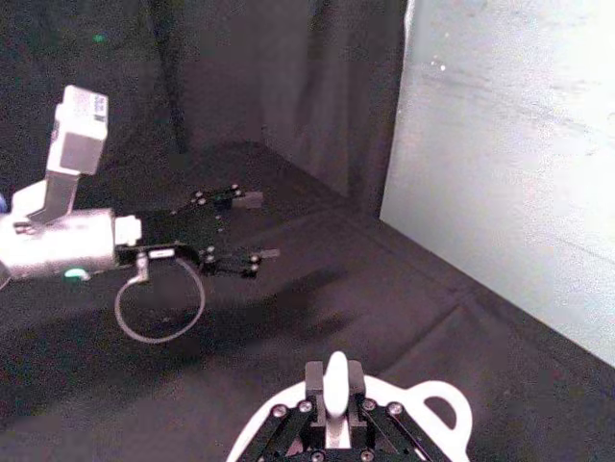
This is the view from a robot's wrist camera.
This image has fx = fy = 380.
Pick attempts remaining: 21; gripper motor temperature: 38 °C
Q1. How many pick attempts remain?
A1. 21 attempts

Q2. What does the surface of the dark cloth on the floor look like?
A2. It is mostly plain, with a few creases and folds.

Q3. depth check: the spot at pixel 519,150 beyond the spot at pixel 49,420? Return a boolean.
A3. True

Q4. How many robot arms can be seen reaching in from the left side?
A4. Just one

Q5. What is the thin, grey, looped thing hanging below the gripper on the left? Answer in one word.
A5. Cable

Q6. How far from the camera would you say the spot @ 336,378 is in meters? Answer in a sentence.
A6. The photo places the spot @ 336,378 at a depth of 0.140 meters.

